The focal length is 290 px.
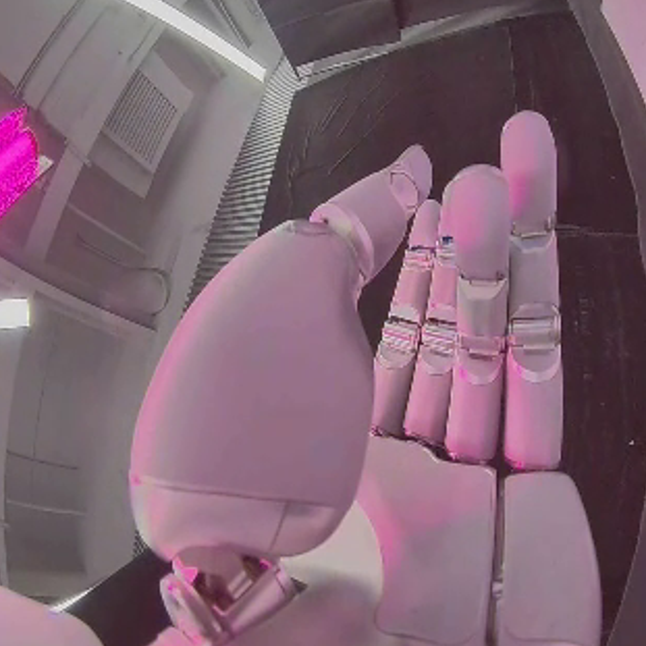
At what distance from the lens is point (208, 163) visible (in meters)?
1.574

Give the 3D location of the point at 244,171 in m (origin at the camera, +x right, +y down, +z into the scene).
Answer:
(-0.409, -0.601, 1.313)

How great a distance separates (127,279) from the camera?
1482 millimetres

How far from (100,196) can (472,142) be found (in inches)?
74.57

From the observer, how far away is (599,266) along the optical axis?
519mm

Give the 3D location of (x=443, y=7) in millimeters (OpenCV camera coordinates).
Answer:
(471, -1006, 769)

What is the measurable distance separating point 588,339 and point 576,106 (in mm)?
572

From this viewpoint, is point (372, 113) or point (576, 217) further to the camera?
point (372, 113)

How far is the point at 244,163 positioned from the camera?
134.2 cm

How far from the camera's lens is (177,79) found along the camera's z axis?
59.18 inches

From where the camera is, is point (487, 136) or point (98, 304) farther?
point (98, 304)

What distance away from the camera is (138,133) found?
1379 mm

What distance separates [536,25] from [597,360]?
0.988m

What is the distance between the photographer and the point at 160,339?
135.9 cm

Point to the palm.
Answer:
[449,374]

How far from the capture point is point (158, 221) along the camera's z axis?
1.583 metres

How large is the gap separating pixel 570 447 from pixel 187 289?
1.555 m

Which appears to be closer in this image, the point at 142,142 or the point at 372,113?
the point at 372,113
